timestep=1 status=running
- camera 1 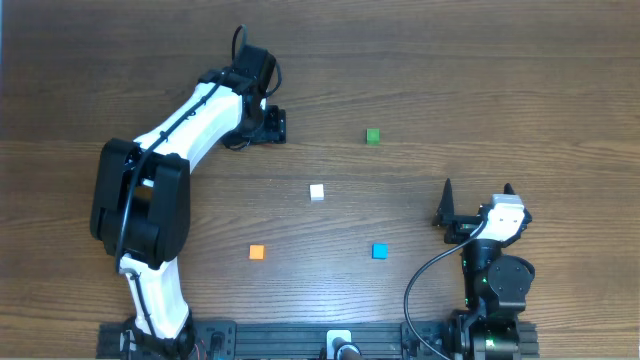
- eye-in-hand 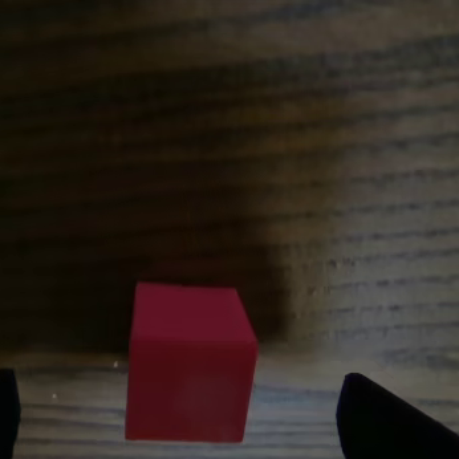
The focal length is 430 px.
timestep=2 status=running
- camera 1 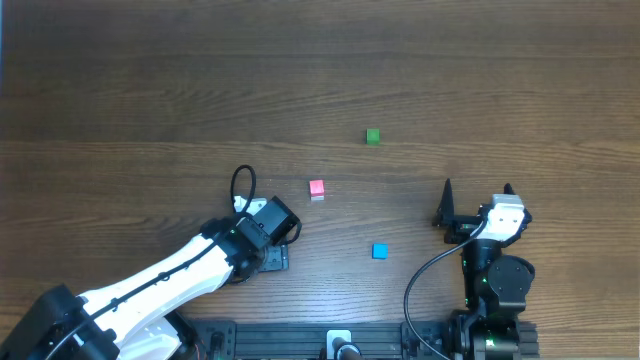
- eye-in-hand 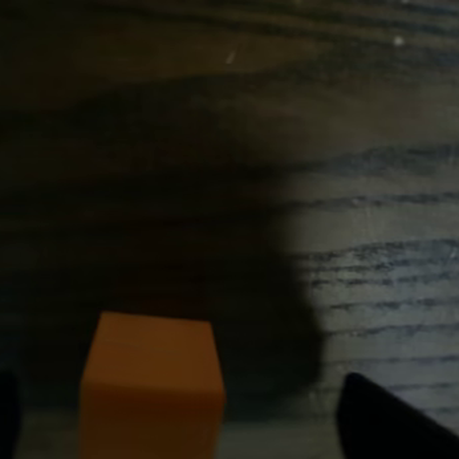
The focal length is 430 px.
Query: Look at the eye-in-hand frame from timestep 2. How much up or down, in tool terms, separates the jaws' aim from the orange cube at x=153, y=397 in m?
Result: Up by 0.018 m.
